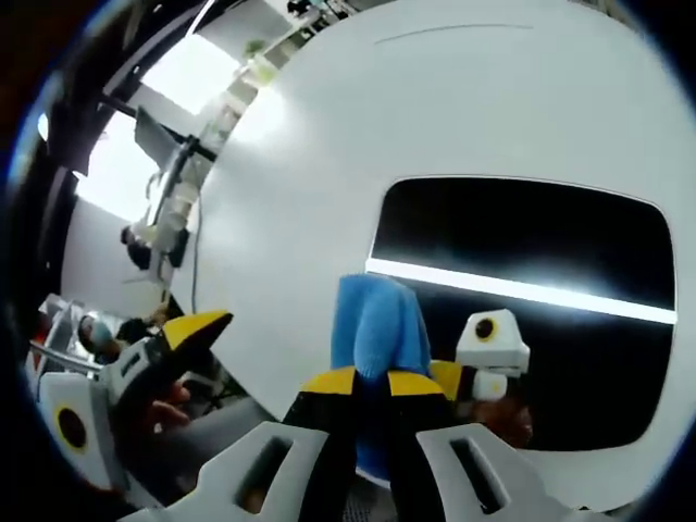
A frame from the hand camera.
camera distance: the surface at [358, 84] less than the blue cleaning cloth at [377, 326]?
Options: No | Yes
No
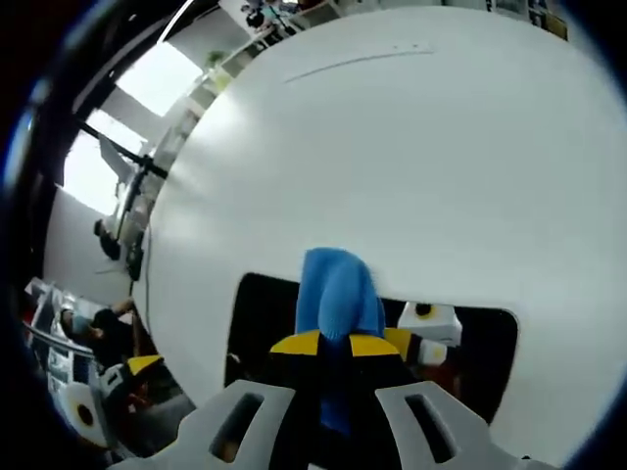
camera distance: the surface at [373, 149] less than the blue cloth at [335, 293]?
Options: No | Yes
No
